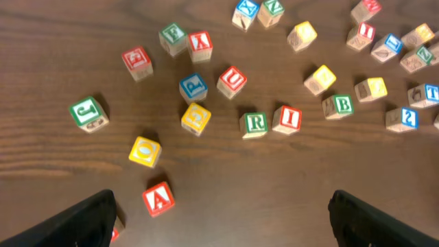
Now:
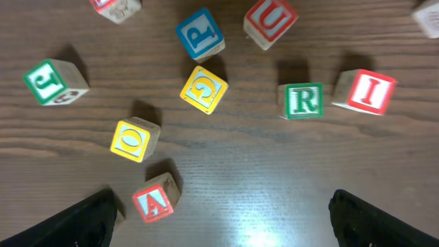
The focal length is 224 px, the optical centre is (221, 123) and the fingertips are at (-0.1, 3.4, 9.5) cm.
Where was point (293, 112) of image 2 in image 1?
[250, 129]
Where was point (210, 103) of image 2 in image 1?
[200, 125]
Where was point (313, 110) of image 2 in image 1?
[261, 127]
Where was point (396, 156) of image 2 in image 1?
[314, 161]
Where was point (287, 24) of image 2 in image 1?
[242, 82]
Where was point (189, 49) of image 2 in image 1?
[187, 93]
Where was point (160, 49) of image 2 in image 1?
[163, 97]
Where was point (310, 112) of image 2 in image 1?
[260, 129]
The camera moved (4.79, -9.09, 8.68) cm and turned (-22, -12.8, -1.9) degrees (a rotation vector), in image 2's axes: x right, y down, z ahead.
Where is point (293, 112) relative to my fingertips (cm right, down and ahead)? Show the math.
Same point in image 1: (250, 129)
Lens distortion: small
With the camera's turn undone = (250, 129) rotated by (22, 12.8, 1.9) degrees = (309, 39)
Parallax in y = 39 - 112 = -73 px
Pixels from centre = 39 - 123 = -84 px
Depth = (focal length * move down - pixels from centre * move ahead) / parallax = (224 * (-9.09) - (-84) * 8.68) / (-73) = (-2036.16 - (-729.12)) / (-73) = -1307.04 / (-73) = 17.9 cm
Right of the camera = (x - centre x) * depth / focal length = (293 - 221) * 17.9 / 224 = 5.8 cm
Down from the camera = (y - centre y) * depth / focal length = (112 - 123) * 17.9 / 224 = -0.9 cm
From the fingertips = (right, down, depth) - fingertips = (5.8, -0.9, 17.9) - (-0.1, 3.4, 9.5) = (5.9, -4.3, 8.4) cm
Between the fingers? no
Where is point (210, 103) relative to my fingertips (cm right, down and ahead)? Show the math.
Same point in image 1: (200, 125)
Lens distortion: small
With the camera's turn undone = (200, 125) rotated by (22, 12.8, 1.9) degrees = (253, 34)
Parallax in y = 34 - 103 = -69 px
Pixels from centre = 34 - 123 = -89 px
Depth = (focal length * move down - pixels from centre * move ahead) / parallax = (224 * (-9.09) - (-89) * 8.68) / (-69) = (-2036.16 - (-772.52)) / (-69) = -1263.64 / (-69) = 18.3 cm
Right of the camera = (x - centre x) * depth / focal length = (210 - 221) * 18.3 / 224 = -0.9 cm
Down from the camera = (y - centre y) * depth / focal length = (103 - 123) * 18.3 / 224 = -1.6 cm
From the fingertips = (right, down, depth) - fingertips = (-0.9, -1.6, 18.3) - (-0.1, 3.4, 9.5) = (-0.8, -5.0, 8.8) cm
Between the fingers? no
